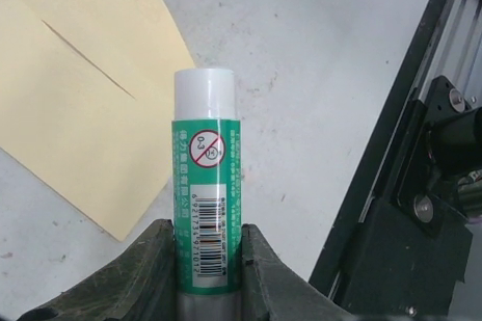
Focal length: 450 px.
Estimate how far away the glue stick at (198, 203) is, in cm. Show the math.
Physical span ~ 1.8 cm
Opposite edges: (175, 203), (240, 203)
Span in pixels = 240 - 175 = 65 px
Distance = focal length * physical span / span in pixels = 450 * 1.8 / 65 = 12.5 cm
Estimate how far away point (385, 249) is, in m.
0.43
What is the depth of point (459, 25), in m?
0.59
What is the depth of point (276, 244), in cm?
36.7
